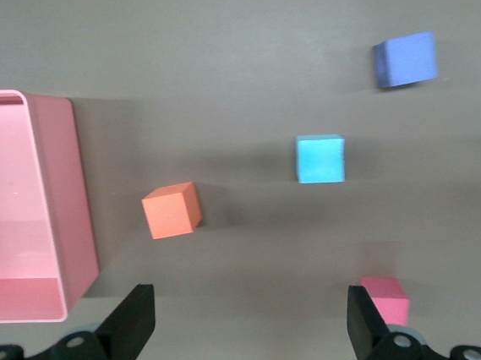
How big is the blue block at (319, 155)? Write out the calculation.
True size ≈ 6.4 cm
Opposite edges: (319, 135), (321, 182)
Size in pixels = √((321 − 319)² + (182 − 135)²) = 47 px
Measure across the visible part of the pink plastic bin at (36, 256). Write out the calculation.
True size ≈ 31.6 cm
Opposite edges: (49, 96), (49, 320)
Size in pixels = 320 − 96 = 224 px
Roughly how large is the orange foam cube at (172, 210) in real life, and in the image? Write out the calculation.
True size ≈ 8.0 cm
Opposite edges: (146, 217), (199, 204)
Size in pixels = √((199 − 146)² + (217 − 204)²) = 55 px
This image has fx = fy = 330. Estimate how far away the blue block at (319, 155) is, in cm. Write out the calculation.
Distance = focal length × true size / size in pixels = 330 × 6.4 / 47 = 44.9 cm
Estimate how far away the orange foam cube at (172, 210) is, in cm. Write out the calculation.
Distance = focal length × true size / size in pixels = 330 × 8.0 / 55 = 48.0 cm
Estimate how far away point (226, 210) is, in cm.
52.7
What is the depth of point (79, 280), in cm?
49.2
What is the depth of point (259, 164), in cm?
50.7
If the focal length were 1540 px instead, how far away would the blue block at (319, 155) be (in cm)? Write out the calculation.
Distance = focal length × true size / size in pixels = 1540 × 6.4 / 47 = 209.7 cm
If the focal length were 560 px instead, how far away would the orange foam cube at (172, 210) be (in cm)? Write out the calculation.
Distance = focal length × true size / size in pixels = 560 × 8.0 / 55 = 81.5 cm
